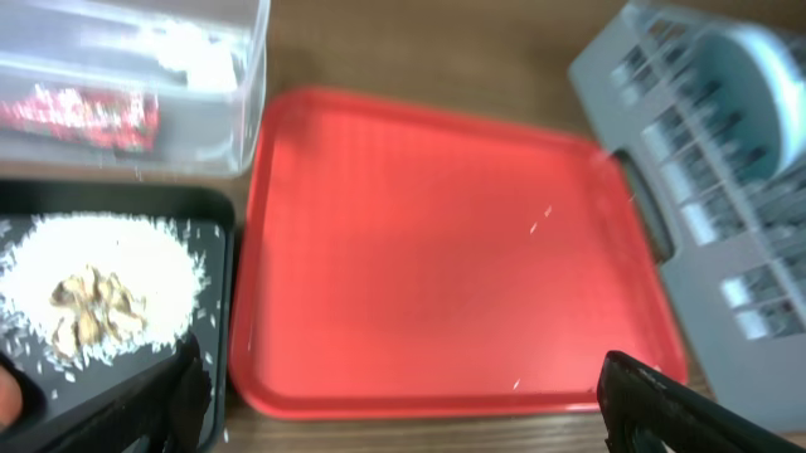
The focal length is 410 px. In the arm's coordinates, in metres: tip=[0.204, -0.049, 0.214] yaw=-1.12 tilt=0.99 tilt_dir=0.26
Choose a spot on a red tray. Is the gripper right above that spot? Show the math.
Red tray: at (448, 278)
Spot straight below the gripper: (311, 425)
Gap right in the picture ~ 0.107 m
Gap up in the picture ~ 0.122 m
Picture right, in the arm's axes = (cos(yaw), sin(yaw)) = (cos(-1.12), sin(-1.12)) = (0.436, -0.900)
Picture up, in the arm's axes = (-sin(yaw), cos(yaw)) = (0.900, 0.436)
Move = gap right * picture right + gap up * picture up = 0.107 * (0.436, -0.900) + 0.122 * (0.900, 0.436) = (0.156, -0.043) m
New position = tip + move = (0.204, -0.049) + (0.156, -0.043) = (0.360, -0.092) m
Distance to move = sqrt(0.156**2 + (-0.043)**2) = 0.162 m
Lined up (within 0.02 m)? 0.162 >= 0.02, so no
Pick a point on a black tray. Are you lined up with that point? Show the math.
Black tray: at (32, 196)
Spot straight below the gripper: (311, 425)
Gap right in the picture ~ -0.208 m
Gap up in the picture ~ 0.134 m
Picture right, in the arm's axes = (cos(yaw), sin(yaw)) = (cos(-1.12), sin(-1.12)) = (0.436, -0.900)
Picture up, in the arm's axes = (-sin(yaw), cos(yaw)) = (0.900, 0.436)
Move = gap right * picture right + gap up * picture up = -0.208 * (0.436, -0.900) + 0.134 * (0.900, 0.436) = (0.030, 0.246) m
New position = tip + move = (0.204, -0.049) + (0.030, 0.246) = (0.234, 0.197) m
Distance to move = sqrt(0.030**2 + 0.246**2) = 0.248 m
Lined up (within 0.02 m)? 0.248 >= 0.02, so no
